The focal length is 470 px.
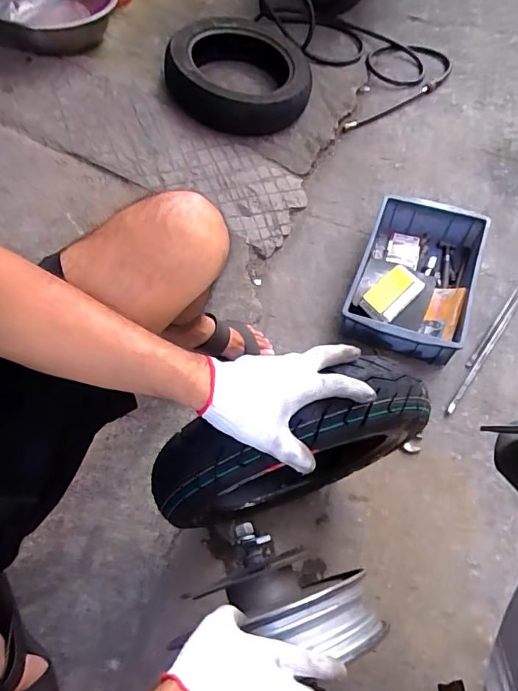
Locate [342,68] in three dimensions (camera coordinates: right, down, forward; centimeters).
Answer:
(24.8, -82.4, 147.9)

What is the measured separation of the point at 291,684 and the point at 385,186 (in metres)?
1.187

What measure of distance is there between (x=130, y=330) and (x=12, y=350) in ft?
0.329

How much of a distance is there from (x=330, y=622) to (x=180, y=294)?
0.387m

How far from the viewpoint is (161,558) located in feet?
2.475

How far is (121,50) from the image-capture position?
4.523 ft

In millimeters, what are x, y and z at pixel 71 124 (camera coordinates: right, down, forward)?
(-466, -544, 1189)

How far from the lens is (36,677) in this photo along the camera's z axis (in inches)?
23.76

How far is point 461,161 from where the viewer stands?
1358 mm

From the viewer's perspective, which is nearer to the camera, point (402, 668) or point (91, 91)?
point (402, 668)

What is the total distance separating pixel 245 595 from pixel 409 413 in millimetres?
307

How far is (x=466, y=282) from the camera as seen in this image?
107.8 cm

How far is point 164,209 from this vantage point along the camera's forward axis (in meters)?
0.449

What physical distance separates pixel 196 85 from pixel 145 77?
0.650 feet

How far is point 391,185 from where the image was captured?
4.239 feet

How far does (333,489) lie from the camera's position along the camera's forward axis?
0.831 meters

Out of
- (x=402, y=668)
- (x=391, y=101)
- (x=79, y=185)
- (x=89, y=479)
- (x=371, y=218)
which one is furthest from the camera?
(x=391, y=101)

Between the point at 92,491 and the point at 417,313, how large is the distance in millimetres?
742

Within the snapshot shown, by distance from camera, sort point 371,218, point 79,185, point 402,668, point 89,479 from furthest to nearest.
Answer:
point 371,218, point 79,185, point 89,479, point 402,668

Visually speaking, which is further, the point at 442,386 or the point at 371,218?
the point at 371,218

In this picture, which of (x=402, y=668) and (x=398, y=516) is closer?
(x=402, y=668)

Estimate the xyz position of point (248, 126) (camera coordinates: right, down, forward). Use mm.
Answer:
(-31, -581, 1300)

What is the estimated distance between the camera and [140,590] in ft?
2.366
